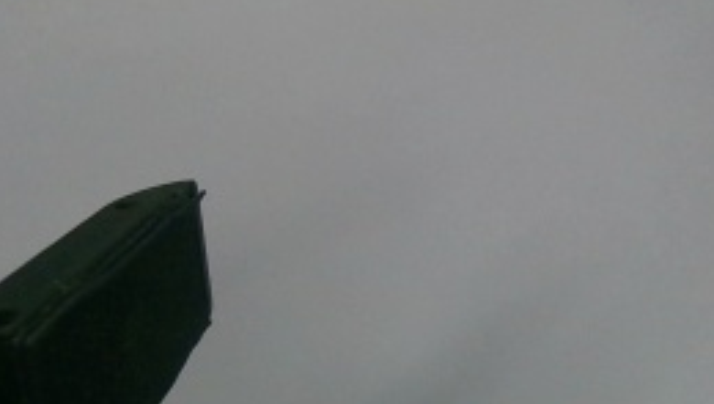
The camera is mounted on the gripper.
Question: If you measured straight from the point at [278, 278] to the point at [597, 169] with a ruler, what would you get in centimeters?
Answer: 12.5 centimeters

Question: From the point at [591, 75], how far is the point at [641, 355] in centimeters?
Answer: 14.0 centimeters

Question: how far the point at [59, 4] from the point at [234, 281]
(Unit: centimeters)
Answer: 19.8 centimeters

Question: Report the depth value at the point at [641, 355]. (Unit: centimeters)
Answer: 16.7 centimeters

